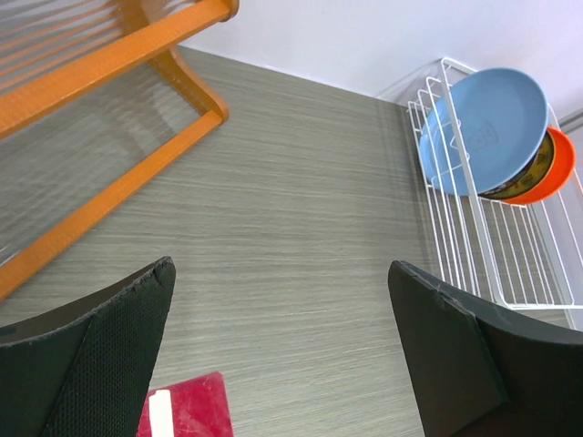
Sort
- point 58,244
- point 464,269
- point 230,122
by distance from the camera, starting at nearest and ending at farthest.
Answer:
point 58,244
point 230,122
point 464,269

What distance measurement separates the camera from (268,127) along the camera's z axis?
0.508 meters

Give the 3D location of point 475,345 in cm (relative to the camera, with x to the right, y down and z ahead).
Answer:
(4.2, 2.9, 8.2)

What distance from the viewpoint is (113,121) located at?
403 millimetres

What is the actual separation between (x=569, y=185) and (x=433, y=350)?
879mm

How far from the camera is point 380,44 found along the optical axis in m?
0.527

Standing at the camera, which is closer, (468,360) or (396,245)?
(468,360)

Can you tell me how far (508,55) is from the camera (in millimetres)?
577

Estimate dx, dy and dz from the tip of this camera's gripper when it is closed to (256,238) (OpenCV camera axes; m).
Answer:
(-0.041, 0.004, 0.290)

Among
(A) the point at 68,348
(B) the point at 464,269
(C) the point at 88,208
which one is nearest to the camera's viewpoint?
(A) the point at 68,348

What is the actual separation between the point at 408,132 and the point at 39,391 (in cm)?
66.7

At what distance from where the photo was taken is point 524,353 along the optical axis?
6.6cm

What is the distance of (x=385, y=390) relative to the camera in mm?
448

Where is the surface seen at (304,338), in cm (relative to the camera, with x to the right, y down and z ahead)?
(1.5, 13.9, 42.3)

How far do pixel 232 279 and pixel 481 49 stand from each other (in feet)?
1.710

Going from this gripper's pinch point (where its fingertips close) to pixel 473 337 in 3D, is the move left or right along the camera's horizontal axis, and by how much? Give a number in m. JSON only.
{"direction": "right", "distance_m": 0.046}

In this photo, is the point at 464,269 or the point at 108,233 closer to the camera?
the point at 108,233

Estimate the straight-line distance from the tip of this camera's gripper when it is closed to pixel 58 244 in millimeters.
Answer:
272

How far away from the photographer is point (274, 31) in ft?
1.595

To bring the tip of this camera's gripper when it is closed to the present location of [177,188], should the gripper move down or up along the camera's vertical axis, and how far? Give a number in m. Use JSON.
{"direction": "up", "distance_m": 0.055}

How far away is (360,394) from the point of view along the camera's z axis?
1.411 ft

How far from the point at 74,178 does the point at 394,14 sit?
0.449m

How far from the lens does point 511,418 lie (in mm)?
73

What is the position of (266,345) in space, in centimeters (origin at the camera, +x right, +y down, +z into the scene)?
(-2.9, 14.0, 40.0)

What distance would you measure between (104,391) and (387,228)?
0.495m

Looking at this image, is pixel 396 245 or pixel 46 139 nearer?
pixel 46 139

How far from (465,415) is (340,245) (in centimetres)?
40.7
